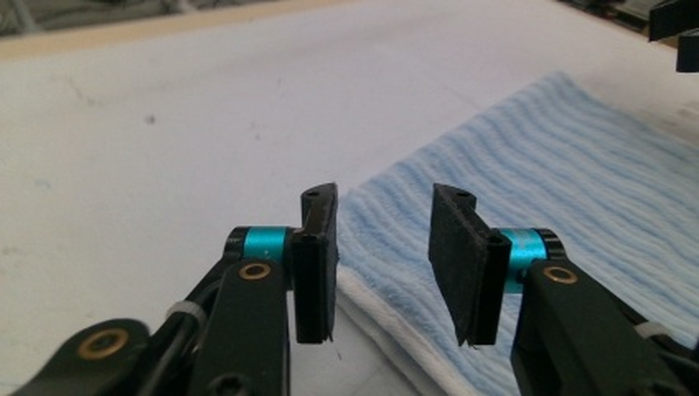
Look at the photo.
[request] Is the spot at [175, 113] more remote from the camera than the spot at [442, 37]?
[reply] no
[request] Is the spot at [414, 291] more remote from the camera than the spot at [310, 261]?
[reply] yes
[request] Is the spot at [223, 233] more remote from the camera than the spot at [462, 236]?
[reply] yes
